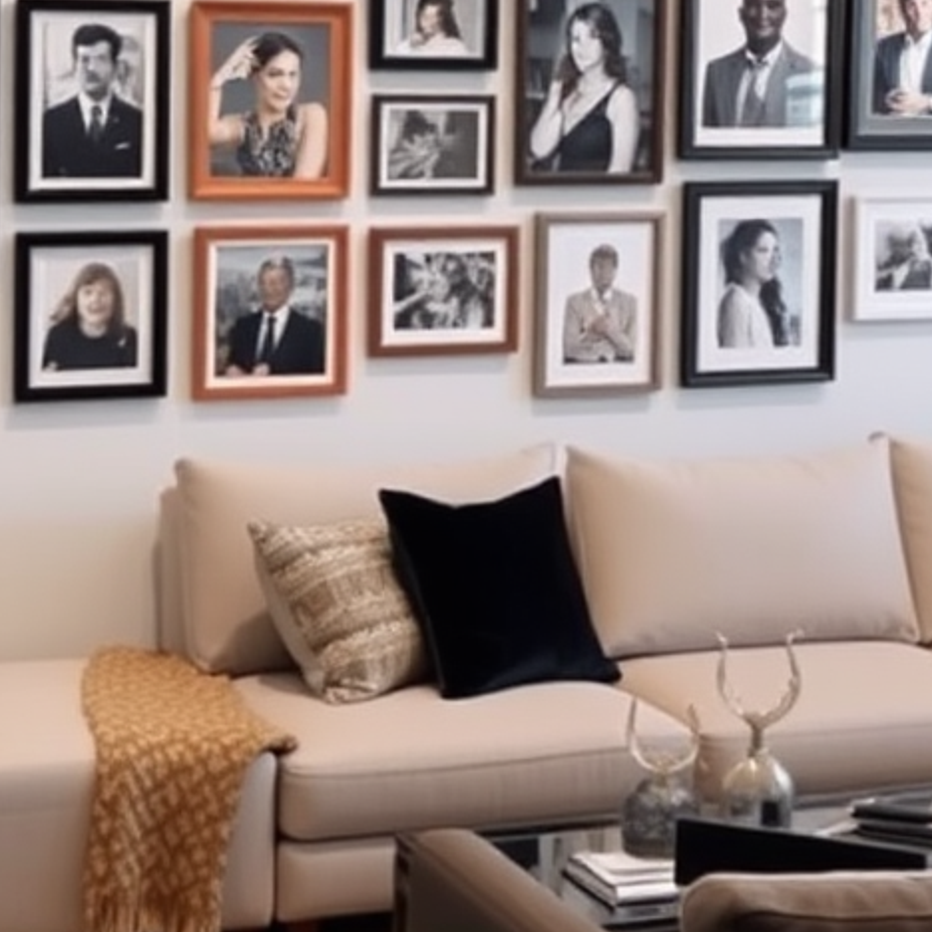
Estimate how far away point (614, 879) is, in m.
3.79
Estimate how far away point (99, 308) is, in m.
5.34
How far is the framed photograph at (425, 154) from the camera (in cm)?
562.1
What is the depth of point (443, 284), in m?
5.64
